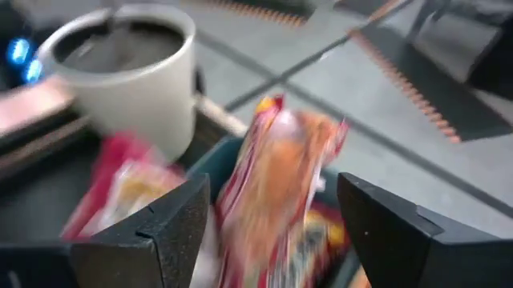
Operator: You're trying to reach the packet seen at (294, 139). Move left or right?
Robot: Right, I think.
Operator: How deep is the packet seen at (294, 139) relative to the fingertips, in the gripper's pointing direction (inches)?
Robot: 1.7in ahead.
